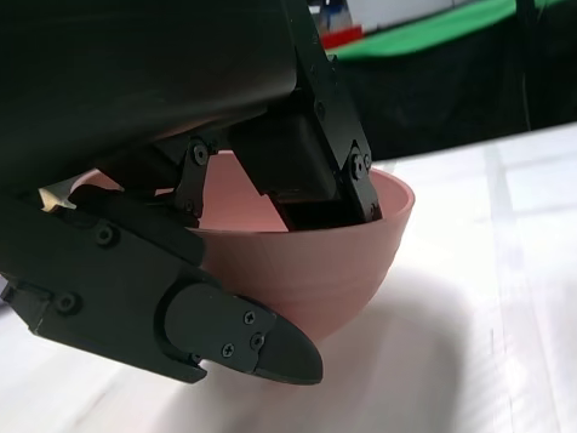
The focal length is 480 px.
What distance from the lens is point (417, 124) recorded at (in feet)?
2.537

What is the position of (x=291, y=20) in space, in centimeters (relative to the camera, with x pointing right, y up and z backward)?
(0.1, 4.4, -10.8)

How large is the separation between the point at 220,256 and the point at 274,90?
54 mm

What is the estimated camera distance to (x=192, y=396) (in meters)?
0.204

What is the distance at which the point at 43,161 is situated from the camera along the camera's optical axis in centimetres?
6.3

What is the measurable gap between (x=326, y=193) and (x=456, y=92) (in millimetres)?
681

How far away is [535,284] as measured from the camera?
0.203 m

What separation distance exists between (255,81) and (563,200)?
9.94 inches

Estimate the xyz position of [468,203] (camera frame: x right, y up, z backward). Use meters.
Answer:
(0.121, 0.009, -0.317)

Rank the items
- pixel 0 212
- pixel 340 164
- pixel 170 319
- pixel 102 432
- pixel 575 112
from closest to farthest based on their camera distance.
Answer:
1. pixel 0 212
2. pixel 170 319
3. pixel 340 164
4. pixel 102 432
5. pixel 575 112

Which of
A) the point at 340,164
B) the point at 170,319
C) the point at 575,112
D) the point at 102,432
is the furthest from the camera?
the point at 575,112

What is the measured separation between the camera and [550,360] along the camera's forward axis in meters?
0.156

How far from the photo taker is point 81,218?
87 millimetres

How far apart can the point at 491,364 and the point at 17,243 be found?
15.1 centimetres

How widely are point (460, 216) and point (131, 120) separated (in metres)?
0.267

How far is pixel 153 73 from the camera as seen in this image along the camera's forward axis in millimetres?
70

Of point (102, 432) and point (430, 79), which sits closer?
point (102, 432)

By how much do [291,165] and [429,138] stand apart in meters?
0.695

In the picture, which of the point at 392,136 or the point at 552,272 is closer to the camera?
the point at 552,272

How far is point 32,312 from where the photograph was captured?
7.9 cm

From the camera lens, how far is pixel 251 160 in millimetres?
135

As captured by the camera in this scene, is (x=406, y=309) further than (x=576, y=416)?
Yes

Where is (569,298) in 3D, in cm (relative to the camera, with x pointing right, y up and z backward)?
(11.1, -3.3, -18.5)
